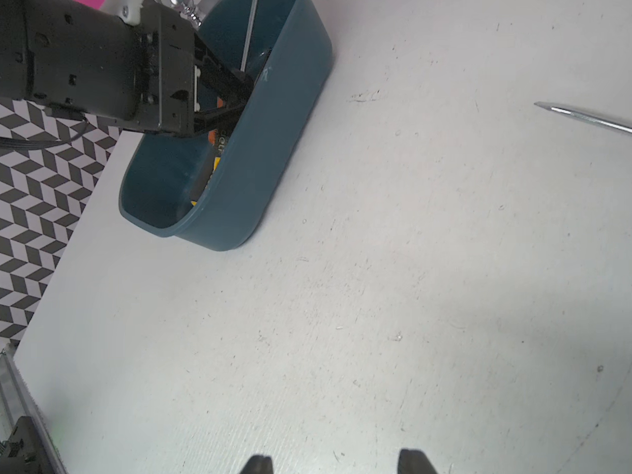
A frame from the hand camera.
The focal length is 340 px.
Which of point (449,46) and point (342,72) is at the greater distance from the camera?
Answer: Point (342,72)
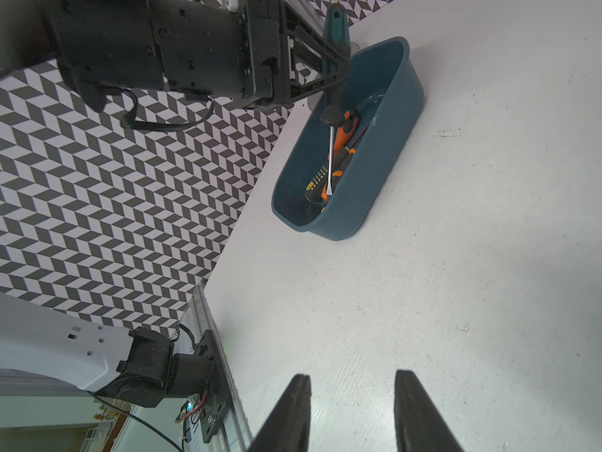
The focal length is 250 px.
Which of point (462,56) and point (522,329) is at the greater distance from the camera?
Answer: Point (462,56)
